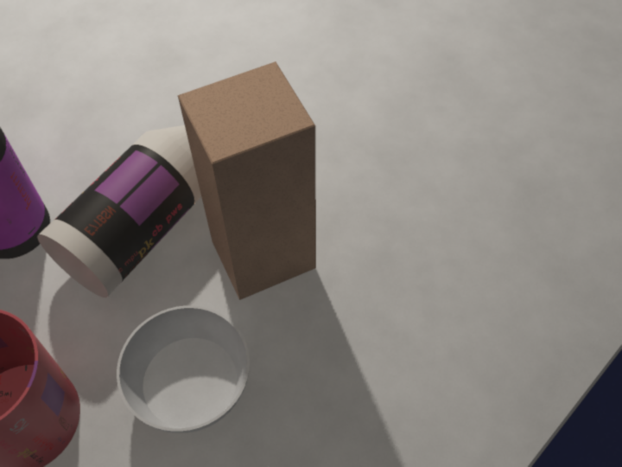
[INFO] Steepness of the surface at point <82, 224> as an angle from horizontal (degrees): 4
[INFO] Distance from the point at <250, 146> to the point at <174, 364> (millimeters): 191
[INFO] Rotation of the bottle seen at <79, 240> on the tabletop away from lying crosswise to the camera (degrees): 55
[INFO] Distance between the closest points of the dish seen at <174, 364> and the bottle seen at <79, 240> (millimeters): 39
